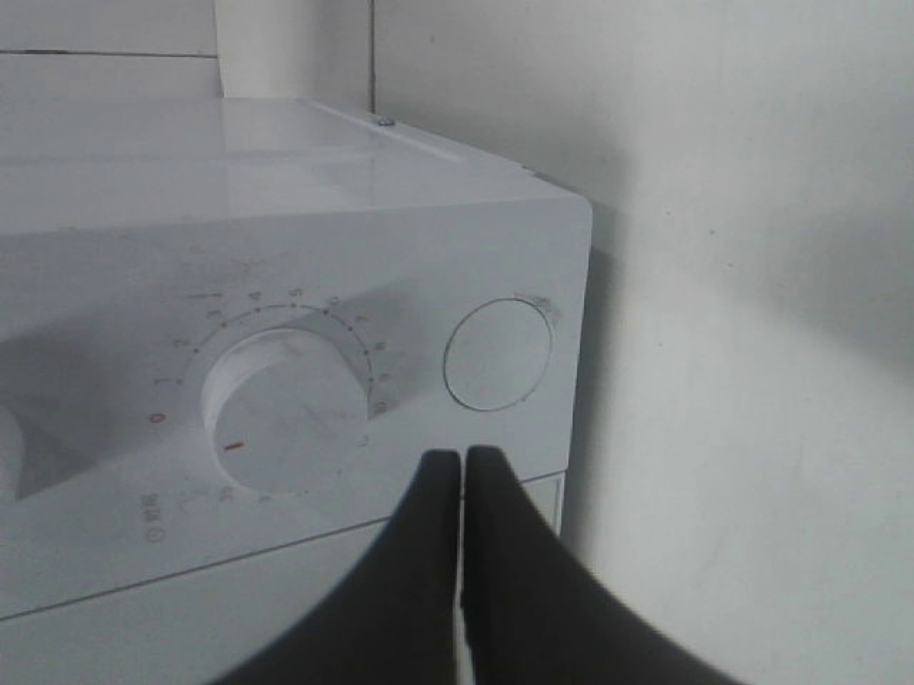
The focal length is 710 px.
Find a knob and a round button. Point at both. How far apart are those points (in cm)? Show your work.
Knob: at (283, 396), depth ≈ 16.2 cm
Round button: at (500, 348), depth ≈ 20.3 cm
Gap in the image plane ≈ 5.3 cm
Depth gap = 20.3 − 16.2 = 4.1 cm
Distance = √(gap in the image plane² + depth gap²) = √(5.3² + 4.1²) = 6.7 cm
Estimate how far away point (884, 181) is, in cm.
14.3
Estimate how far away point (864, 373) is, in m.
0.151
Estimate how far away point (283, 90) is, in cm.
59.5
